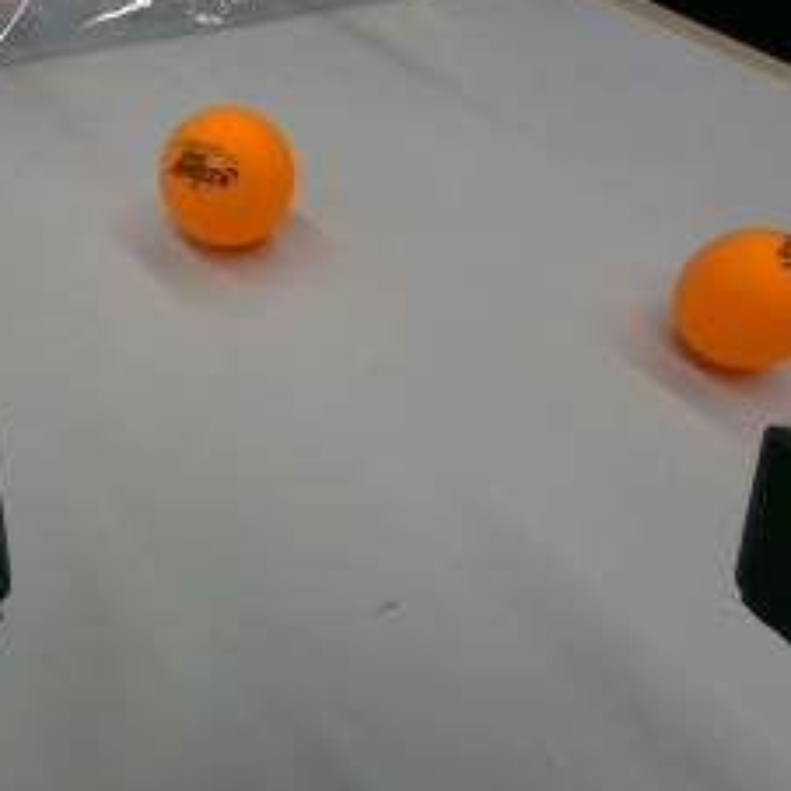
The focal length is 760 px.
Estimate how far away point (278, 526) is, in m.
0.17
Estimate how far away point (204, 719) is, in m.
0.14
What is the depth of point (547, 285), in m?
0.24
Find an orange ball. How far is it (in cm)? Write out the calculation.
Pixel: (754, 288)
Endpoints: (752, 229), (752, 369)
Size in the image = 369 − 229 = 140 px
True size ≈ 3.9 cm
Distance = focal length × true size / size in the image = 760 × 3.9 / 140 = 21.2 cm
